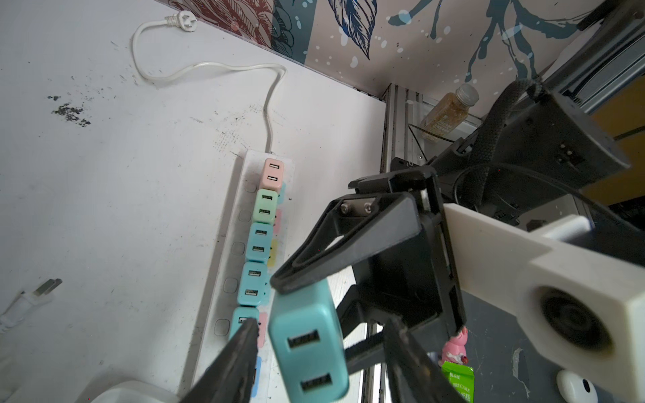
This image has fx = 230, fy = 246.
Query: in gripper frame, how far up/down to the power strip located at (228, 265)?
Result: 4.4 in down
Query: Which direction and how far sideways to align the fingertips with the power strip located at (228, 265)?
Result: 4.5 in left
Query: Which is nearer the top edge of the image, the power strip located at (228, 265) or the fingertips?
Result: the power strip located at (228, 265)
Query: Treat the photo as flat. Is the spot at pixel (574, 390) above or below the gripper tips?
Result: below
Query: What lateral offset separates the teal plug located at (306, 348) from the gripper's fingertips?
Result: 0.2 in left
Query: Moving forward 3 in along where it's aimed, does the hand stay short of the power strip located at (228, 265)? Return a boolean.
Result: true
